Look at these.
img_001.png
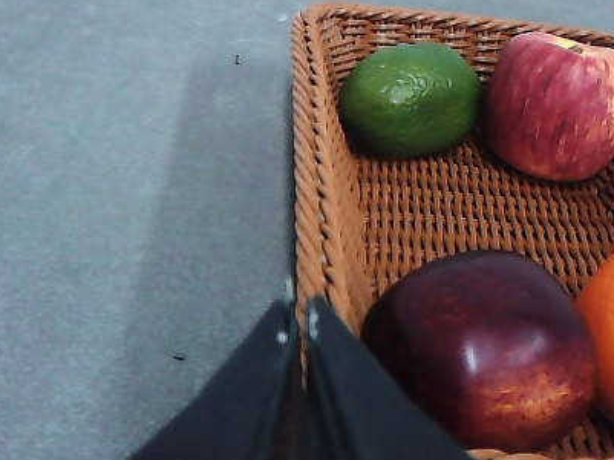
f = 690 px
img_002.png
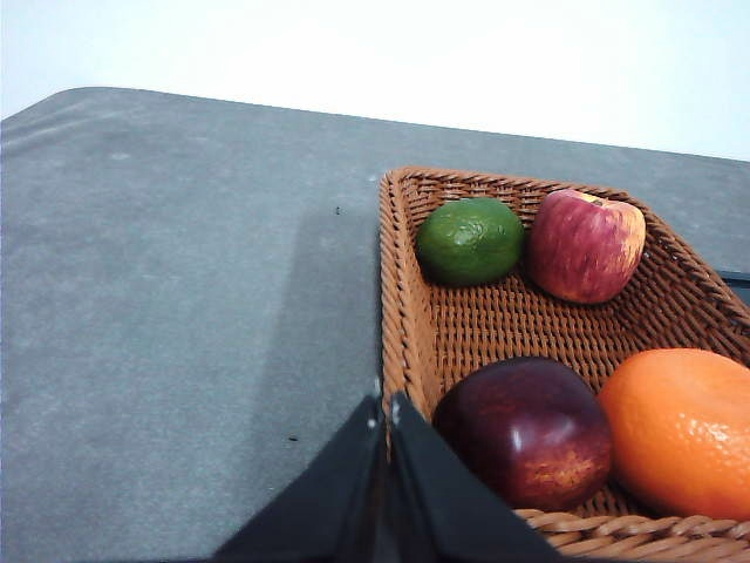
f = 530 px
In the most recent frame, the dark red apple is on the right.
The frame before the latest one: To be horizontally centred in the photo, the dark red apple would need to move left.
